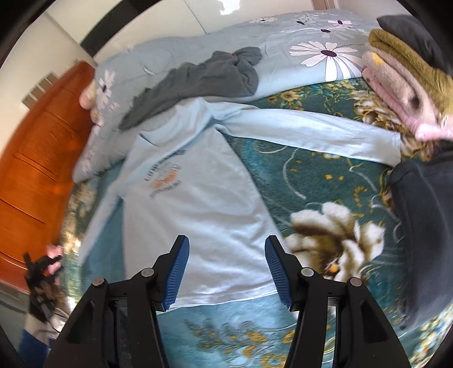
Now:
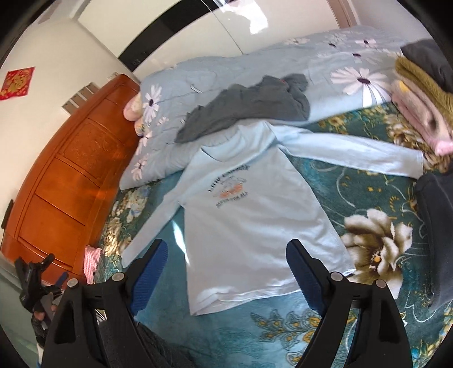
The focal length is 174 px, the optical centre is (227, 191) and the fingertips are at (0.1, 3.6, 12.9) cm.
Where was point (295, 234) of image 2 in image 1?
[227, 232]
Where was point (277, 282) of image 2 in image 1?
[206, 289]
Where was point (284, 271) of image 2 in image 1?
[215, 276]
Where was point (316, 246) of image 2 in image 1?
[252, 250]
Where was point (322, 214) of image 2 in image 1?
[261, 208]
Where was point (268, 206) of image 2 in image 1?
[200, 198]
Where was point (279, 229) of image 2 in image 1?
[210, 226]
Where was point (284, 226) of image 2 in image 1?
[215, 222]
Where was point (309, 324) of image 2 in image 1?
[247, 339]
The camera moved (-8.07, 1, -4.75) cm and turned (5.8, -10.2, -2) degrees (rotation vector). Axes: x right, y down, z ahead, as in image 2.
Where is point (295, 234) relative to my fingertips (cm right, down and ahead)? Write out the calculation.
In image 1: (227, 232)
Lens distortion: too large to triangulate
Depth by eye ≈ 29.0 cm
Right of the camera ≈ 12.3 cm
Down from the camera ≈ 7.6 cm
Offset = (right, down, depth) - fingertips = (12.3, 7.6, 29.0) - (0.1, 3.6, 12.9) = (12.2, 4.0, 16.1) cm
Is that point where the fingertips would close? no
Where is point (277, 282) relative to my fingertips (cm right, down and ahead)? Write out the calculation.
In image 1: (206, 289)
Lens distortion: too large to triangulate
Depth by eye ≈ 25.8 cm
Right of the camera ≈ 8.4 cm
Down from the camera ≈ 15.3 cm
Offset = (right, down, depth) - fingertips = (8.4, 15.3, 25.8) - (0.1, 3.6, 12.9) = (8.3, 11.7, 12.9) cm
Is that point where the fingertips would close? no
